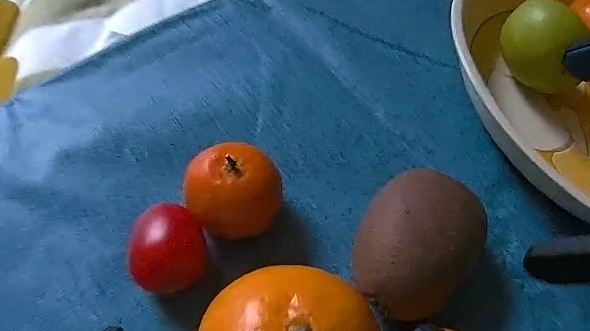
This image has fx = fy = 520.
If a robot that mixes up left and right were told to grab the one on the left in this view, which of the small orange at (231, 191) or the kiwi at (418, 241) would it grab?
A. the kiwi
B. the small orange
A
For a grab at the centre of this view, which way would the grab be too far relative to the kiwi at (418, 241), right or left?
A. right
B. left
B
